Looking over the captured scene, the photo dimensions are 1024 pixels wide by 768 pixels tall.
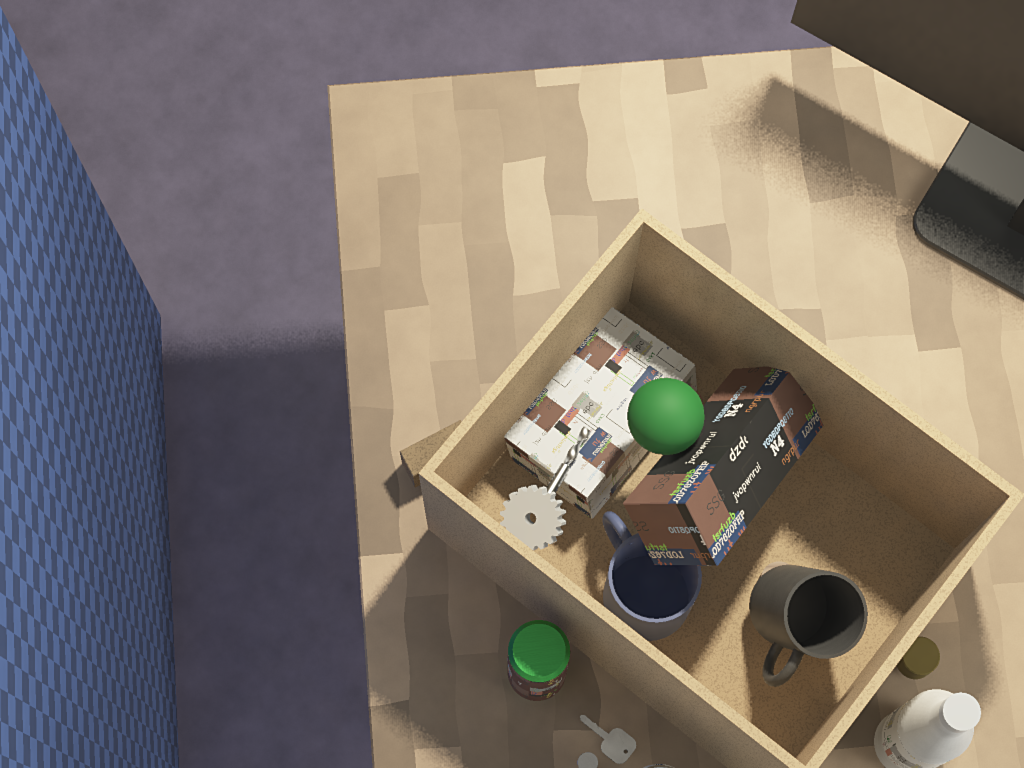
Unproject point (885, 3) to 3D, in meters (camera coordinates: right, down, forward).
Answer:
(0.327, -0.333, 1.809)

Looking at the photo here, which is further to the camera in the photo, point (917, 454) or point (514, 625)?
point (514, 625)

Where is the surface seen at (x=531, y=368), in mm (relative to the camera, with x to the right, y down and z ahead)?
(17, -13, 1773)

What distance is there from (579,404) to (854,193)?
0.365 m

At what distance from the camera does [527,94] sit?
203.6 centimetres

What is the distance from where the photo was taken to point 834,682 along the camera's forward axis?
187.5 cm

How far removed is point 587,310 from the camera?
1818mm

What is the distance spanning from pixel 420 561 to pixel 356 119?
1.463 ft

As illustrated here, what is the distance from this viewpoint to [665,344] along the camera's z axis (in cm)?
188.7

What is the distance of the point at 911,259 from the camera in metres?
1.991

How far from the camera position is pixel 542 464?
73.17 inches

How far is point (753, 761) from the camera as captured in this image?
1.732 meters

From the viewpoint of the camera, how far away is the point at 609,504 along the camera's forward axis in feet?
6.298

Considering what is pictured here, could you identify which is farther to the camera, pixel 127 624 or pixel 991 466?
pixel 127 624

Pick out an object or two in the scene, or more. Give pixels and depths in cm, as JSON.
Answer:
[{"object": "bottle", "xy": [927, 730], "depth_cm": 169.6}, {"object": "key", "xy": [613, 742], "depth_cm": 185.8}]

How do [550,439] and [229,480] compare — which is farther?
[229,480]

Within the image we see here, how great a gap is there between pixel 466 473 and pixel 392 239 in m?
0.277

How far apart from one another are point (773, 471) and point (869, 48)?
0.408 metres
